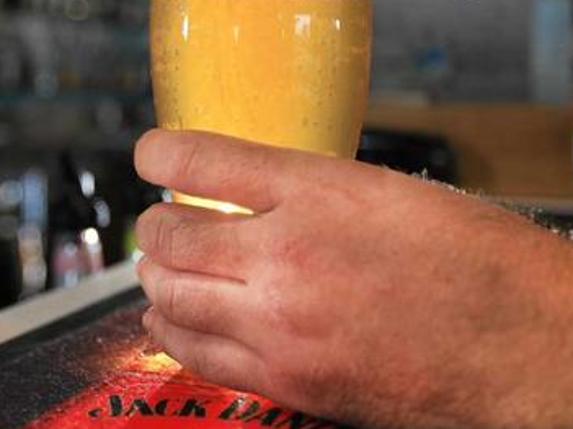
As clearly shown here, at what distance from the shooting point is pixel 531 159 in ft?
8.17

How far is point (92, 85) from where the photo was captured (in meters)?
6.26

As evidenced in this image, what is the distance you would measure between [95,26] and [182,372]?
19.4 feet

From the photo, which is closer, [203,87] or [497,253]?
[497,253]

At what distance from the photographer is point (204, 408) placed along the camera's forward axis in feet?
1.90

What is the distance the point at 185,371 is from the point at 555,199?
169 cm

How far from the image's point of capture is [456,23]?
2.67 meters

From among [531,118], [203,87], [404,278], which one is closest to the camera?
[404,278]

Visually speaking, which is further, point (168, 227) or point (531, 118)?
point (531, 118)

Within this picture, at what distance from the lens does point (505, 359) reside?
1.63 ft

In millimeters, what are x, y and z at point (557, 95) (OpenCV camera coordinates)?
(743, -327, 2645)

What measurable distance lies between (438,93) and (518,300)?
2.23 m

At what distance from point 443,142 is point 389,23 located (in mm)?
568

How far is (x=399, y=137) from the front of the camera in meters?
2.13

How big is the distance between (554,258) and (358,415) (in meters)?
0.14

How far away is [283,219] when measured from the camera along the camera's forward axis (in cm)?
51

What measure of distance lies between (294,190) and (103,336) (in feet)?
0.99

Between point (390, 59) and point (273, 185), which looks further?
point (390, 59)

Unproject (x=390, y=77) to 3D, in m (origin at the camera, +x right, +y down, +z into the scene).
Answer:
(0.29, -0.38, 2.69)

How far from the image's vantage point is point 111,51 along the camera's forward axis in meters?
6.51

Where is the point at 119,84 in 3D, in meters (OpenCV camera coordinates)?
(-1.13, -0.89, 6.60)

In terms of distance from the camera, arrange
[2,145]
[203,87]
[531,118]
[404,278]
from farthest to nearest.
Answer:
[2,145]
[531,118]
[203,87]
[404,278]

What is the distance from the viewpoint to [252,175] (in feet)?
1.73
